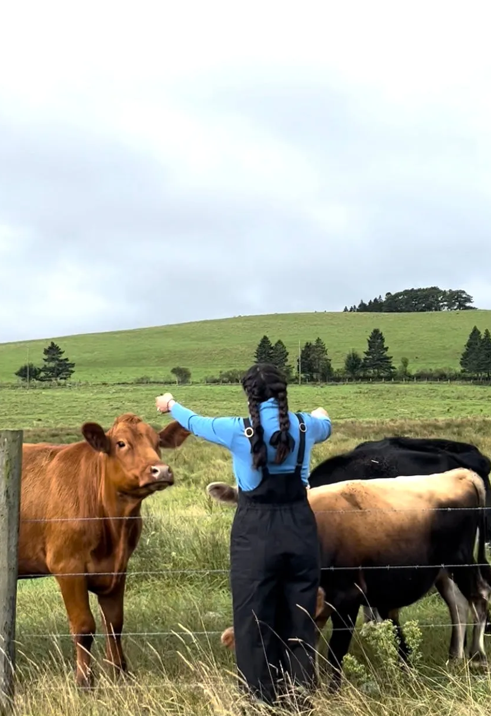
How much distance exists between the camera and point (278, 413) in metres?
4.19

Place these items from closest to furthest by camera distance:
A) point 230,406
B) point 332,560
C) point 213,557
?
point 332,560 → point 213,557 → point 230,406

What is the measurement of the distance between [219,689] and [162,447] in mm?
1946

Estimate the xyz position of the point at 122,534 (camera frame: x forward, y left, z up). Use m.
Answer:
(5.50, 0.88, -1.26)

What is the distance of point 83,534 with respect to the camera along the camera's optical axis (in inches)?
217

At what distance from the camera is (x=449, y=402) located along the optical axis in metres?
53.0

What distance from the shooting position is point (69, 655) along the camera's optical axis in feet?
19.4

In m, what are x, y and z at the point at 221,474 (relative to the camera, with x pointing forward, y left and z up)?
(18.59, 0.57, -2.82)

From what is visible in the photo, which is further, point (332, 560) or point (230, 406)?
point (230, 406)

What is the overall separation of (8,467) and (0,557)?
0.52 meters

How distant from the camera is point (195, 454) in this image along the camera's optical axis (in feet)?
77.9

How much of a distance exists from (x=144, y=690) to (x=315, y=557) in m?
1.20

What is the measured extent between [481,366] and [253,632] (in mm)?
77828

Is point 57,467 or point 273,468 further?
point 57,467

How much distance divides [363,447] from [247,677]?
13.2ft

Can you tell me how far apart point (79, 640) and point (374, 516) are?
2.27m

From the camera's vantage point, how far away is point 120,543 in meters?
5.50

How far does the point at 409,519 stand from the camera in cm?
590

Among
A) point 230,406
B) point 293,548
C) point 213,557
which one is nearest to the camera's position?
point 293,548

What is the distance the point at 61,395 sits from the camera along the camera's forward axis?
61.1 m

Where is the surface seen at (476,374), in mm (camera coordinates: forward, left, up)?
(75894, -22905, -1704)

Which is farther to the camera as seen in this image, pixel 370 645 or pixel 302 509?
pixel 370 645

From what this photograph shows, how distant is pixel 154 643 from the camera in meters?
6.04
